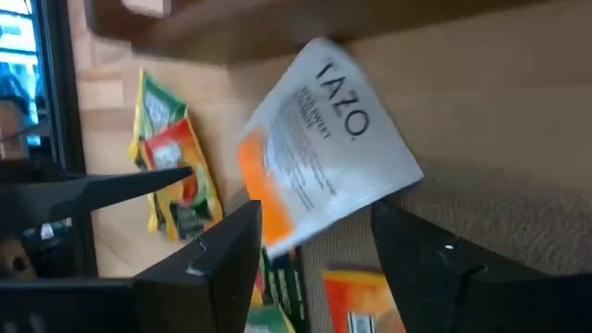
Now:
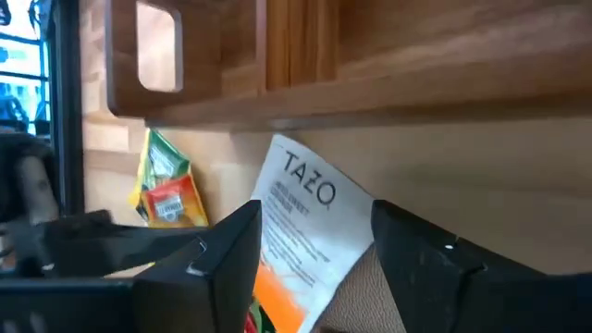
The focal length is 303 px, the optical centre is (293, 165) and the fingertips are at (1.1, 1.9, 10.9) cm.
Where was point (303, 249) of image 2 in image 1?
[312, 173]
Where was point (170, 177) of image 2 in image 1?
[167, 123]
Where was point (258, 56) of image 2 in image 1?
out of view
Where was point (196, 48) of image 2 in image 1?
out of view
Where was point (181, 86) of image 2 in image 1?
[170, 8]
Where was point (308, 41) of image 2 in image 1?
out of view
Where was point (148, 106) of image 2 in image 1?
[133, 29]
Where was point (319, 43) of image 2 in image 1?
out of view
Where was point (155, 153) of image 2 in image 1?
[150, 100]
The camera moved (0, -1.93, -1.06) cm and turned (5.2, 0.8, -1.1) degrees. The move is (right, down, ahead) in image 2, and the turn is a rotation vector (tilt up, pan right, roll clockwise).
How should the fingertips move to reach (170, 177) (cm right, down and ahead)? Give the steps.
In image 1: (167, 123)
Lens distortion: small
Without the rotation = (167, 123) rotated by (-5.2, -0.8, 1.1) degrees = (164, 148)
Parallax in y = 148 − 177 = -29 px
Pixels from centre = 148 − 165 = -17 px
Depth = (focal length × move down − pixels from centre × move ahead) / parallax = (303 × (-1.93) − (-17) × (-1.06)) / (-29) = (-584.79 − 18.02) / (-29) = -602.81 / (-29) = 20.8 cm
Right of the camera = (x − centre x) × depth / focal length = (170 − 293) × 20.8 / 303 = -8.4 cm
Down from the camera = (y − centre y) × depth / focal length = (177 − 165) × 20.8 / 303 = 0.8 cm
From the fingertips = (right, down, depth) − fingertips = (-8.4, 0.8, 20.8) − (1.1, 1.9, 10.9) = (-9.5, -1.1, 9.9) cm
If I closed now, would that point be between the fingertips? no
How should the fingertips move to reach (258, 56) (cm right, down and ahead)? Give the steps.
In image 1: out of view, so can't triangulate
Estimated depth ≈ 9.5 cm
Right of the camera = (x − centre x) × depth / focal length = (258 − 293) × 9.5 / 303 = -1.1 cm
Down from the camera = (y − centre y) × depth / focal length = (56 − 165) × 9.5 / 303 = -3.4 cm
From the fingertips = (right, down, depth) − fingertips = (-1.1, -3.4, 9.5) − (1.1, 1.9, 10.9) = (-2.2, -5.3, -1.4) cm
If I closed now, would that point be between the fingertips? no
